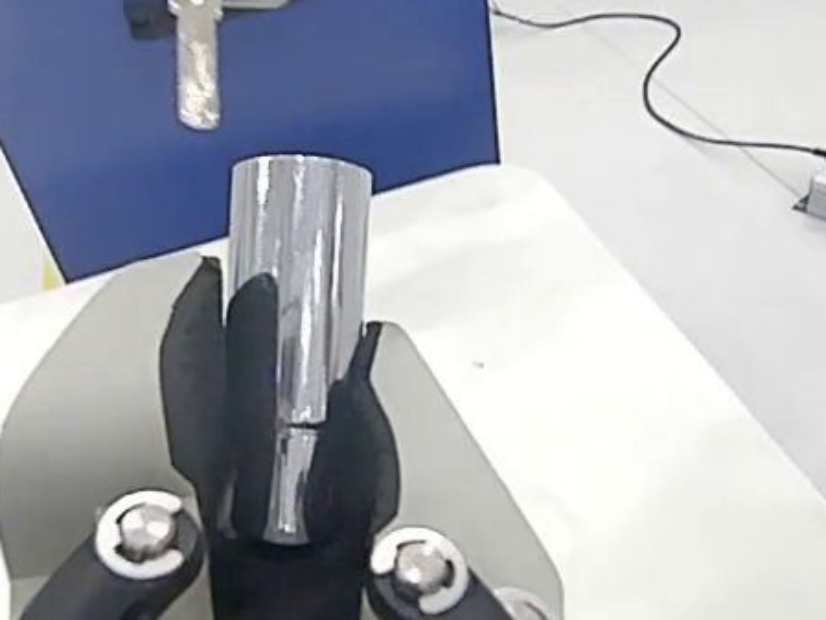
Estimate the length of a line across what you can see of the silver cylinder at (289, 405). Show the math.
True span ≈ 5.1 cm
Edges: (282, 542), (302, 156)
Span in the image = √((302 − 282)² + (542 − 156)²) = 387 px
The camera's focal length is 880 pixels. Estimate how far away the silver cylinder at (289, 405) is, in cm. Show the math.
Depth = focal length × true span ÷ span in the image = 880 × 5.1 ÷ 387 = 11.6 cm
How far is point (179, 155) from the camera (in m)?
0.721
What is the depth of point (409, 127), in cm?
73.7
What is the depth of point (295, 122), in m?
0.716
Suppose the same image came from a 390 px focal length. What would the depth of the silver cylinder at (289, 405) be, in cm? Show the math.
Depth = focal length × true span ÷ span in the image = 390 × 5.1 ÷ 387 = 5.1 cm
